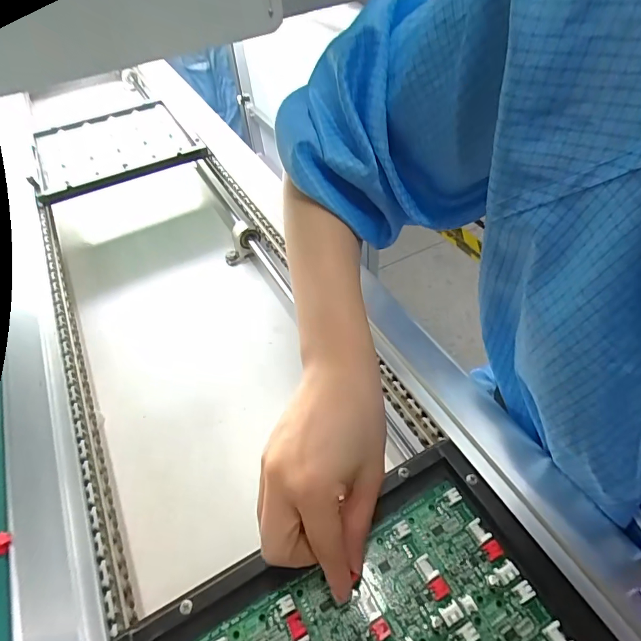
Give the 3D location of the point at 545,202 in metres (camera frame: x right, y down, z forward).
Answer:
(0.103, -0.054, 0.193)

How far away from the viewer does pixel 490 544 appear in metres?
0.251

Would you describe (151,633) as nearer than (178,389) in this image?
Yes

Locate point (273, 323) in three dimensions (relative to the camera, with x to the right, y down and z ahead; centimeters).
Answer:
(-5.6, 0.4, 50.4)

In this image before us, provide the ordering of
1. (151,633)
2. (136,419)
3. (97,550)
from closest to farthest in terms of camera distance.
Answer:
(151,633) < (97,550) < (136,419)

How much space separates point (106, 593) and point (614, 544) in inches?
11.76

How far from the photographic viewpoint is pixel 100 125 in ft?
1.821

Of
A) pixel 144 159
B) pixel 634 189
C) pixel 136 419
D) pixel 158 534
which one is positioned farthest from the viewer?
pixel 144 159

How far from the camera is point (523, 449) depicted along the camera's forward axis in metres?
0.295

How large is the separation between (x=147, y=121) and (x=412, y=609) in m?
0.605

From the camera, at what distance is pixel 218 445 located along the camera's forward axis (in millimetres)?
409

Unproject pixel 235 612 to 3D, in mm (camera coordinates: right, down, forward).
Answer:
(-48, 163, 237)

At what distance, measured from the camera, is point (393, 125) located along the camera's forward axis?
254 millimetres

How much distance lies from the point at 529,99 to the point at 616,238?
6.8cm

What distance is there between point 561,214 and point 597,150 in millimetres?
28

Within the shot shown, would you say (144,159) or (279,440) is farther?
(144,159)

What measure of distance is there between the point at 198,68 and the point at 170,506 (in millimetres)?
860

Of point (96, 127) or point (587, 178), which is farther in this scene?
point (96, 127)

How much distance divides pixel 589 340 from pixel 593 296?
21mm

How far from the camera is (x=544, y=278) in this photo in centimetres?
20.5

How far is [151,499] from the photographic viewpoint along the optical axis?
37.9 centimetres

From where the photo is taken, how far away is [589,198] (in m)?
0.180

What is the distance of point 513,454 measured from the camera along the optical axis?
0.300m
